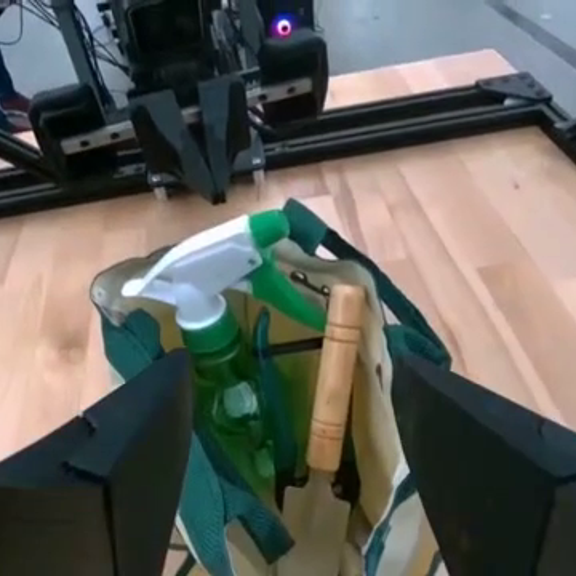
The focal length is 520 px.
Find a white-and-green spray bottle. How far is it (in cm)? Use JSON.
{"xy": [218, 261], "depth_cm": 24.2}
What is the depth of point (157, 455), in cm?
7.7
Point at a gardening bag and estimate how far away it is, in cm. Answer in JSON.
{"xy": [229, 528], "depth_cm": 19.4}
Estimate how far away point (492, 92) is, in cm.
57.6
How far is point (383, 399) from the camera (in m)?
0.238
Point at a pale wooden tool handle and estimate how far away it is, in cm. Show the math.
Position in the image: (346, 298)
Opposite edges: (321, 469), (350, 285)
Size in the image = √((350 - 321)² + (469 - 285)²) = 186 px
True size ≈ 9.1 cm
Depth = focal length × true size / size in the image = 520 × 9.1 / 186 = 25.4 cm
